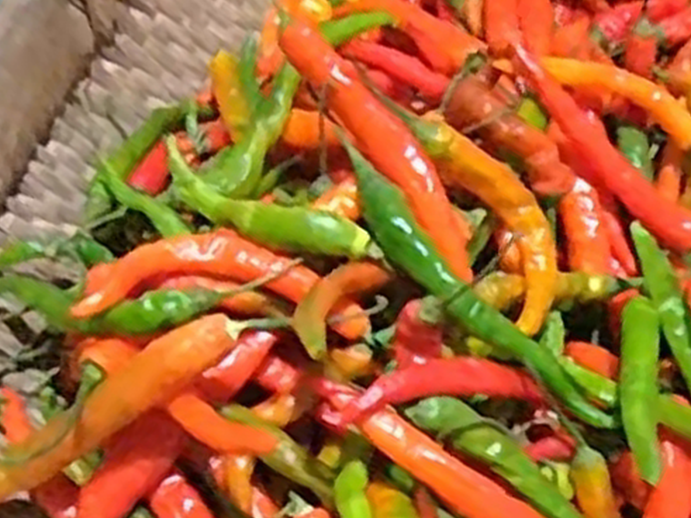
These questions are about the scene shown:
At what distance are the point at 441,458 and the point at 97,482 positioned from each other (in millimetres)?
115

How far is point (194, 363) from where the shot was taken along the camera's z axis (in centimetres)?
30.5

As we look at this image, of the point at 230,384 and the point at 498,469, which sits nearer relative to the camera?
the point at 498,469

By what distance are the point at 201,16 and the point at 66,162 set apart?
113mm

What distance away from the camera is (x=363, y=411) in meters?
0.300

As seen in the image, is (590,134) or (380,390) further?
(590,134)

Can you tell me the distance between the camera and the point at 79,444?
306mm

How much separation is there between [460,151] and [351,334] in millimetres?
75

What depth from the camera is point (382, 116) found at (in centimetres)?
33.9

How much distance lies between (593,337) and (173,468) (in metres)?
0.169

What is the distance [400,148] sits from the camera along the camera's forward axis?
338 mm

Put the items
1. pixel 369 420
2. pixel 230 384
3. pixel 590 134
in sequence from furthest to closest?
pixel 590 134 > pixel 230 384 > pixel 369 420

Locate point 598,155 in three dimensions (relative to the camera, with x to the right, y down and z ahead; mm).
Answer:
(100, -41, 381)

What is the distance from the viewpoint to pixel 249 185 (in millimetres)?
390

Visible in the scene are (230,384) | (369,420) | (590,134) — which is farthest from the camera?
(590,134)

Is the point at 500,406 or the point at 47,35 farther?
the point at 47,35

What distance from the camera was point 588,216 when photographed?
0.386m

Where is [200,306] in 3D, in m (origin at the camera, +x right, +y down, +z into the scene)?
(-0.045, 0.015, 0.315)

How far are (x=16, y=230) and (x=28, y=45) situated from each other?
7.0cm

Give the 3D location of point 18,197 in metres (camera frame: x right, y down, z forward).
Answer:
(-0.123, -0.022, 0.390)

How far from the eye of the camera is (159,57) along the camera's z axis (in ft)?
1.513

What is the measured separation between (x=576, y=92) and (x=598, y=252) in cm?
7.8

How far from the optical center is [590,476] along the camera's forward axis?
1.056 feet
